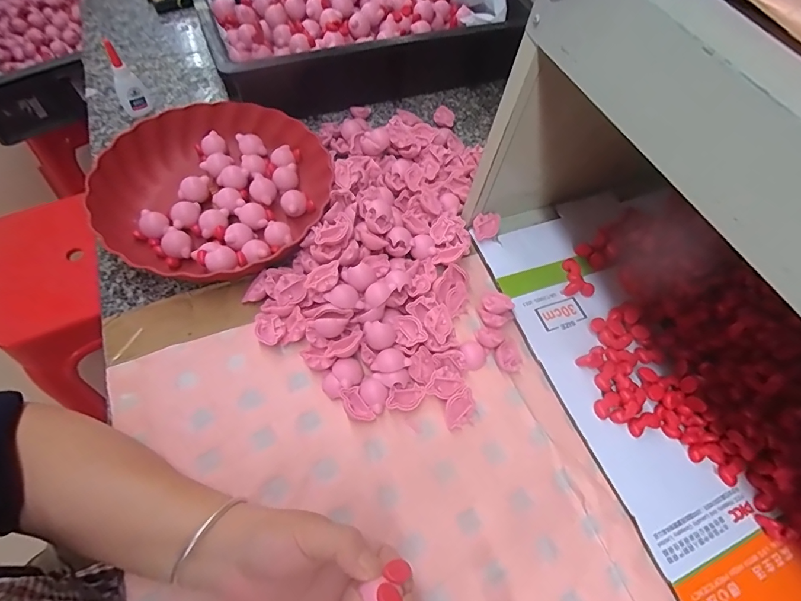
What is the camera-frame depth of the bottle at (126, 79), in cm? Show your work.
Edge pixels: (102, 41), (150, 112)
Real span across the line of sight ≈ 10.7 cm
Span in pixels = √((150 - 102)² + (112 - 41)²) = 86 px
Focal length ≈ 420 px
Depth = focal length · real span / span in pixels = 420 · 10.7 / 86 = 52.3 cm
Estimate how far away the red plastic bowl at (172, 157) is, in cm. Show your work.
Edge pixels: (86, 191), (331, 191)
Real span across the line of sight ≈ 27.3 cm
Span in pixels = 331 - 86 = 245 px
Depth = focal length · real span / span in pixels = 420 · 27.3 / 245 = 46.8 cm
